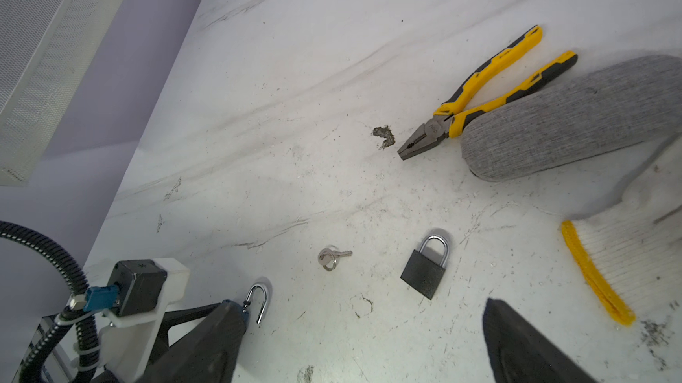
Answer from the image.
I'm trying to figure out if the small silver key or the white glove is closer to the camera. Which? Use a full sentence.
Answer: Of the small silver key and the white glove, the one in front from the camera's view is the white glove.
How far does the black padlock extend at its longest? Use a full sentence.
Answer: Based on the photo, the length of the black padlock is estimated at 5.1 cm.
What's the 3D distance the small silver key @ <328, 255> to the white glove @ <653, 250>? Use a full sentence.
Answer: Between the small silver key @ <328, 255> and the white glove @ <653, 250>, the distance is 26.0 cm.
